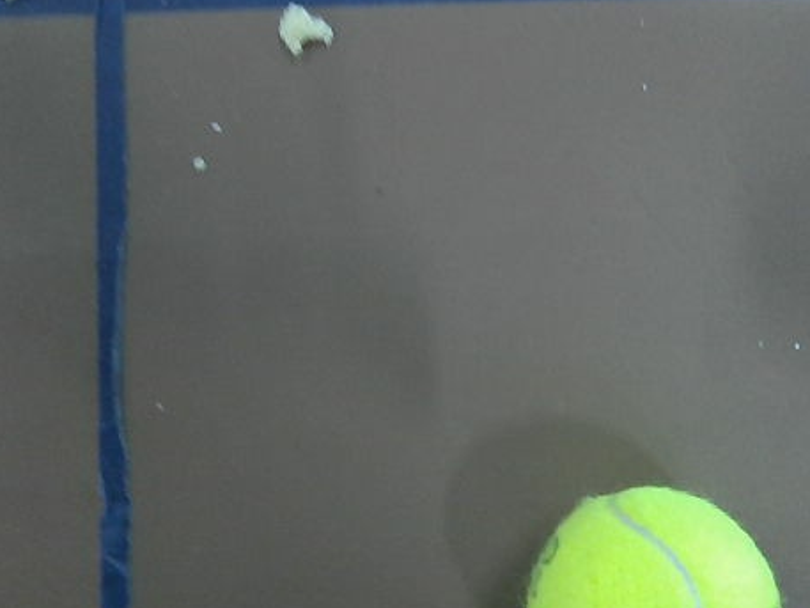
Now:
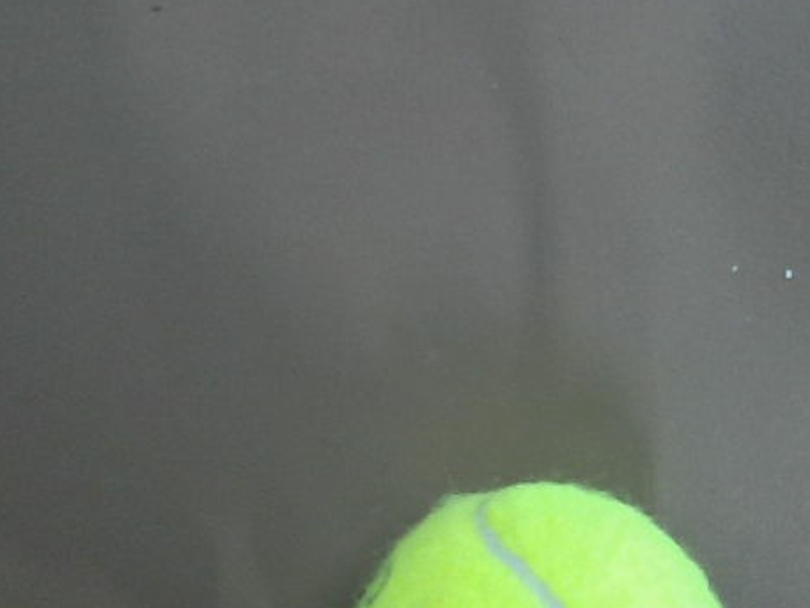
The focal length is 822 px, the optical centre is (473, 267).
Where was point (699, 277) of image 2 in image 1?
[737, 350]
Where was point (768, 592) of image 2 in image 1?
[794, 562]
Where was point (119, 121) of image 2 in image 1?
[356, 263]
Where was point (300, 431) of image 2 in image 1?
[478, 461]
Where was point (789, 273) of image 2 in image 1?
[797, 346]
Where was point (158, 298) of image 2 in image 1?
[383, 376]
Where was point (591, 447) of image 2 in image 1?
[670, 466]
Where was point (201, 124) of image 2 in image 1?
[409, 263]
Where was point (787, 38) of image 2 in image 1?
[787, 192]
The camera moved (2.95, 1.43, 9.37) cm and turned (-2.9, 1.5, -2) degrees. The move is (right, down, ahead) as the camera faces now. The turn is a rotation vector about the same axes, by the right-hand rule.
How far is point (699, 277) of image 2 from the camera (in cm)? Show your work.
In image 1: (737, 350)
Lens distortion: small
Corrected for the turn = (737, 350) rotated by (2.9, -1.5, 2) degrees = (710, 316)
Parallax in y = 316 − 277 = 39 px
Pixels from centre = 316 − 267 = 49 px
Depth = (focal length × move down − pixels from centre × move ahead) ÷ parallax = (822 × 1.43 − 49 × 9.37) ÷ 39 = (1175.46 − 459.13) ÷ 39 = 716.33 ÷ 39 = 18.4 cm
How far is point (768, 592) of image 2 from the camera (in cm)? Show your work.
In image 1: (794, 562)
Lens distortion: small
Corrected for the turn = (794, 562) rotated by (2.9, -1.5, 2) degrees = (755, 524)
Parallax in y = 524 − 592 = -68 px
Pixels from centre = 524 − 267 = 257 px
Depth = (focal length × move down − pixels from centre × move ahead) ÷ parallax = (822 × 1.43 − 257 × 9.37) ÷ (-68) = (1175.46 − 2408.09) ÷ (-68) = -1232.63 ÷ (-68) = 18.1 cm
